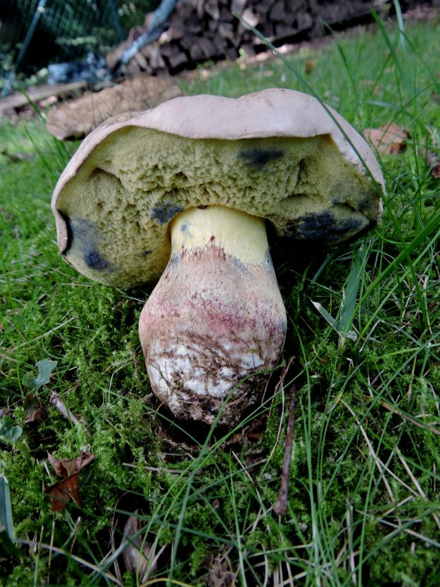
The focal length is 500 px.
How far into the scene is the spongy pore layer, counting from the camera? Round it.
Answer:
20 centimetres
Give the depth of the twig near x=287, y=457 relative to the camera. Round it.
Answer:
18 centimetres
Which has the larger distance to the camera, the spot at pixel x=128, y=180 or the dry leaf near x=137, y=550?
Answer:
the spot at pixel x=128, y=180
What is the Euclidean distance between the spongy pore layer near x=194, y=178 and the dry leaf near x=137, y=550? Round it.
Answer:
14 centimetres
What's the depth to the spot at pixel x=292, y=364? Round it.
Answer:
22 centimetres
